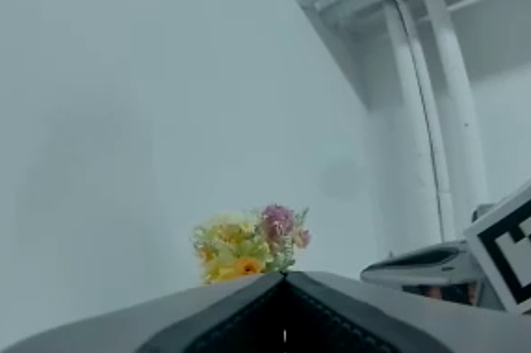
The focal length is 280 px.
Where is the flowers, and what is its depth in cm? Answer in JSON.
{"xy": [253, 244], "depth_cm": 45.3}
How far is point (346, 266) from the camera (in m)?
1.030
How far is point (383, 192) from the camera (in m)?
1.345
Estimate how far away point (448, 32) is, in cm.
99.3
